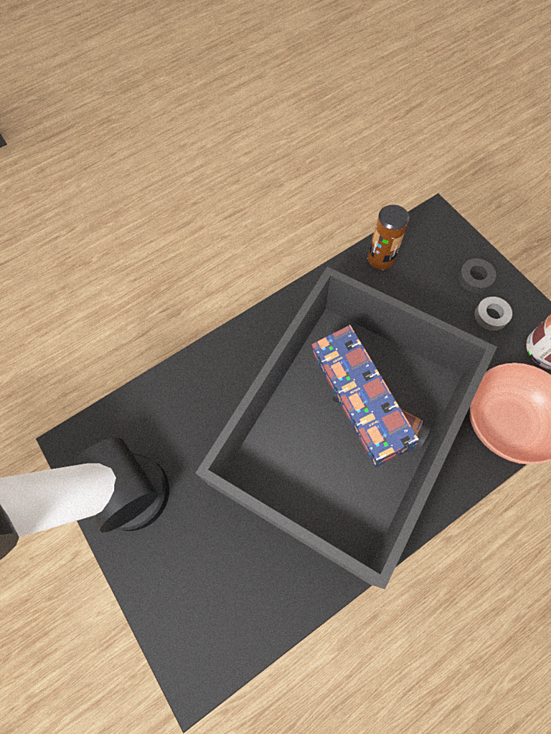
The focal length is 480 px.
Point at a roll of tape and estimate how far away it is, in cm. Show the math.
Position in the image: (497, 306)
Edge pixels: (481, 325), (505, 301)
Size in the image = √((505 − 481)² + (325 − 301)²) = 34 px
Actual size ≈ 6.6 cm
Depth = focal length × actual size / size in the image = 480 × 6.6 / 34 = 93.2 cm
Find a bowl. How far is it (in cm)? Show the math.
Position in the image: (514, 413)
Edge pixels: (509, 363), (509, 460)
Size in the image = 460 − 363 = 97 px
Actual size ≈ 16.2 cm
Depth = focal length × actual size / size in the image = 480 × 16.2 / 97 = 80.2 cm
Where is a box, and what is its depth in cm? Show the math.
Position in the image: (364, 396)
Edge pixels: (331, 334), (398, 455)
Size in the image = √((398 − 331)² + (455 − 334)²) = 138 px
Actual size ≈ 21.1 cm
Depth = focal length × actual size / size in the image = 480 × 21.1 / 138 = 73.4 cm
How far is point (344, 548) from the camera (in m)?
0.760
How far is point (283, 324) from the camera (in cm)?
91.3
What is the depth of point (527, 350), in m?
0.871
